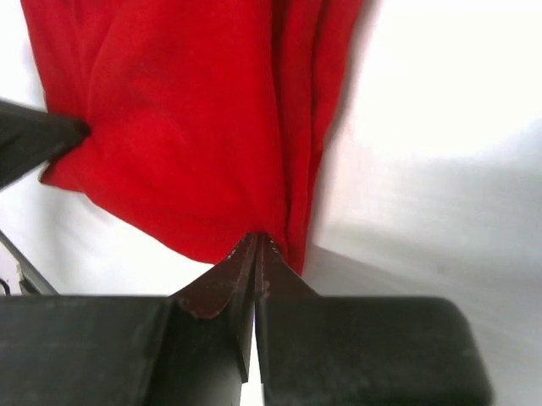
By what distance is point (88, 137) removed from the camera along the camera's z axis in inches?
9.41

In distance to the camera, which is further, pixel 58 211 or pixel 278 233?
pixel 58 211

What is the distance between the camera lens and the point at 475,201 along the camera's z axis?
0.326 ft

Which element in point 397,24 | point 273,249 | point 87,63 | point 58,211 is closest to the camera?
point 397,24

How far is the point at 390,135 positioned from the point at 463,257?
4.6cm

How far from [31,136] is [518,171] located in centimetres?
28.0

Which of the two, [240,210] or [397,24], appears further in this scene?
[240,210]

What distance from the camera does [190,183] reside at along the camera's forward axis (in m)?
0.171

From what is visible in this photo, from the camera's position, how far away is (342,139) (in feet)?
0.400

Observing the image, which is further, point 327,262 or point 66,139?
point 66,139

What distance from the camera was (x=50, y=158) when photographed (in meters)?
0.242

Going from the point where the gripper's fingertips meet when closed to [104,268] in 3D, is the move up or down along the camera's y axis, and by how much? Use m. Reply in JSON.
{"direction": "down", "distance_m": 0.038}

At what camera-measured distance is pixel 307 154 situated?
0.126 m

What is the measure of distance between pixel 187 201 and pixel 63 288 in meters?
0.332

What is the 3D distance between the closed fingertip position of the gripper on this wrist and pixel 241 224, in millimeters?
15

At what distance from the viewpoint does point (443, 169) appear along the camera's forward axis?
103mm

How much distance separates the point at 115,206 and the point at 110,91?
0.241 feet

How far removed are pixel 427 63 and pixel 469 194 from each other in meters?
0.042

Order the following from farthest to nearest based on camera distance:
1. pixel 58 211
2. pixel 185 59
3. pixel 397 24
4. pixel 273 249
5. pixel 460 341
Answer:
pixel 58 211
pixel 185 59
pixel 273 249
pixel 397 24
pixel 460 341

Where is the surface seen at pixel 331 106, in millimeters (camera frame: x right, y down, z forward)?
(21, -36, 116)

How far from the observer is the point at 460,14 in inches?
3.55

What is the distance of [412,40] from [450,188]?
4.7cm

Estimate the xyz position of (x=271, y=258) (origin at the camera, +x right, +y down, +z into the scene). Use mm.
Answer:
(0, 17, 114)

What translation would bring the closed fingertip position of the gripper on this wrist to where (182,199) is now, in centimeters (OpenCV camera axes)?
(-4.2, -2.1, 3.1)

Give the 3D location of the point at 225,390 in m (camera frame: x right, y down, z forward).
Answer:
(-0.011, 0.043, 0.077)

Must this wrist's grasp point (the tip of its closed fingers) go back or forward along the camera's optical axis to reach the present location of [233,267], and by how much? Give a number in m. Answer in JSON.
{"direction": "back", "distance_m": 0.045}

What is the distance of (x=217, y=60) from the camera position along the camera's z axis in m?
0.138
